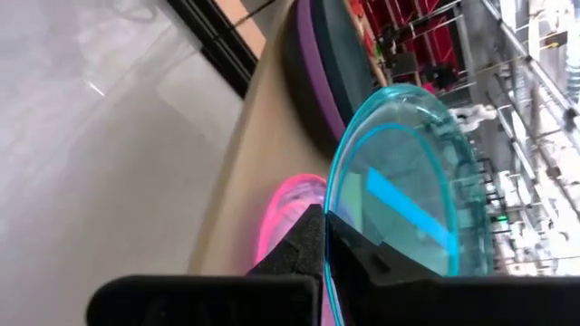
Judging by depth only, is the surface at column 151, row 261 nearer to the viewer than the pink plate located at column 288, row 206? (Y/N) N.
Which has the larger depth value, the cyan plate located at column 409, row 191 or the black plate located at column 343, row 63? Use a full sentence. Of the pair the cyan plate located at column 409, row 191 and the black plate located at column 343, row 63, the one farther out is the black plate.
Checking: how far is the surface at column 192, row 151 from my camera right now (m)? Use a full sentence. The surface at column 192, row 151 lies at roughly 0.331 meters from the camera.
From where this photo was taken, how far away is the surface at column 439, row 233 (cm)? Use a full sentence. Along the camera's viewing axis, the surface at column 439, row 233 is 17.5 centimeters out.
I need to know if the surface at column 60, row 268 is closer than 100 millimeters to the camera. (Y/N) N.
